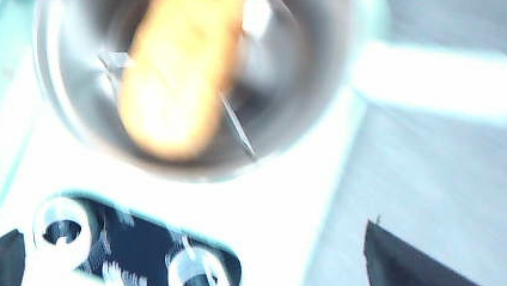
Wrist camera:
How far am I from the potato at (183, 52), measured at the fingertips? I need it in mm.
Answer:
Roughly 147 mm.
